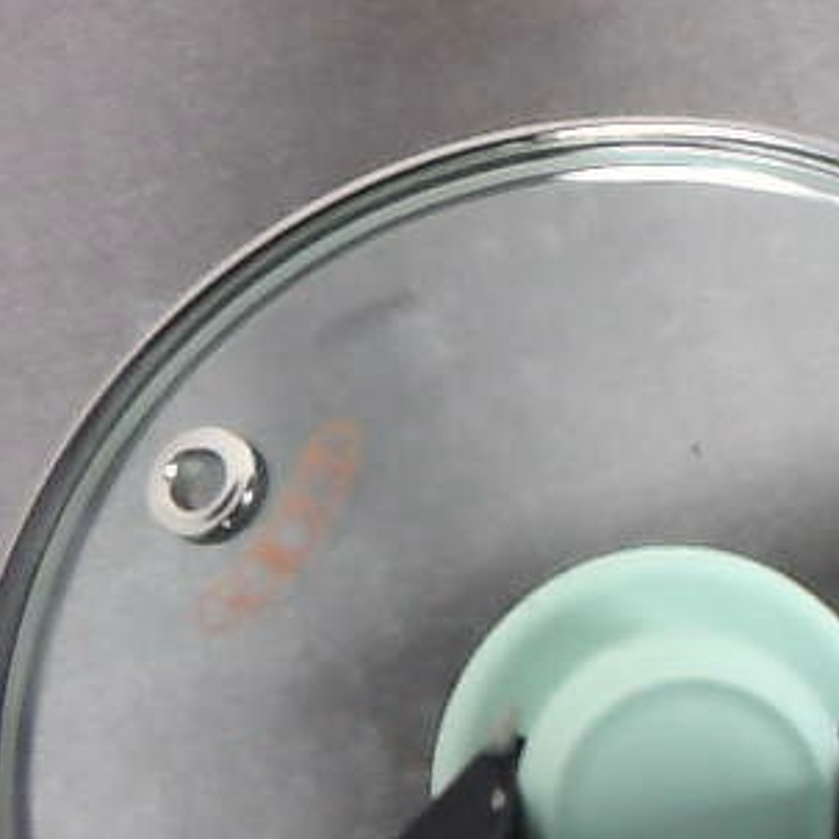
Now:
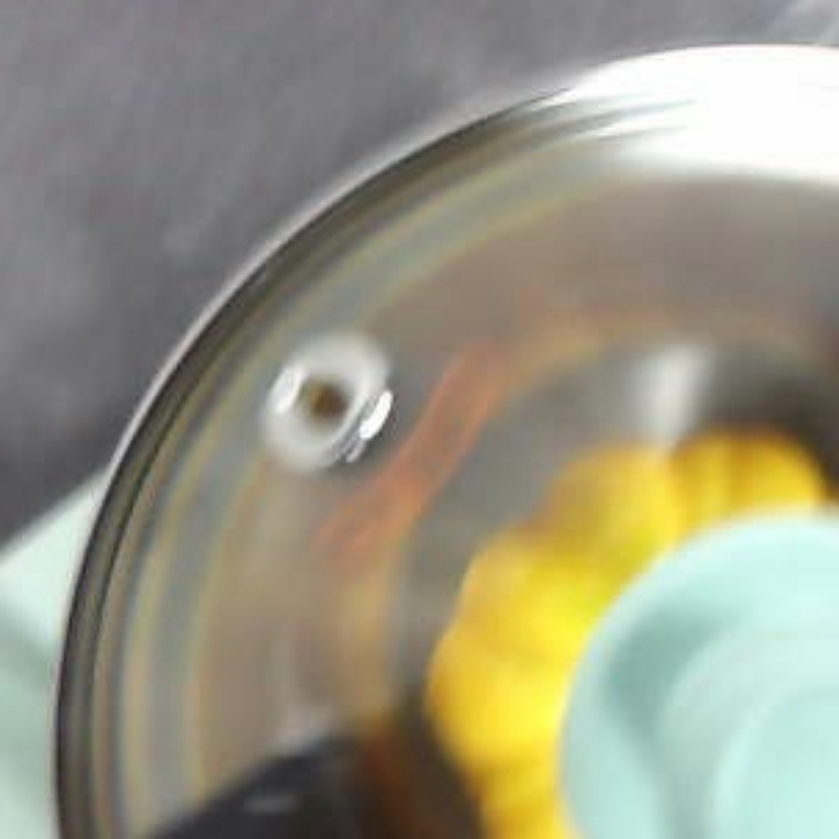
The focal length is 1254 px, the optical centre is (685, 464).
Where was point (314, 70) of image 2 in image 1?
out of view
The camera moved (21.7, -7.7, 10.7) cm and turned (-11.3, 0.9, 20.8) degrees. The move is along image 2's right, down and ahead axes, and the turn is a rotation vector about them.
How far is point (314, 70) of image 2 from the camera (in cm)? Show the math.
Match in image 1: out of view, so can't triangulate
Depth by eye: about 28.5 cm
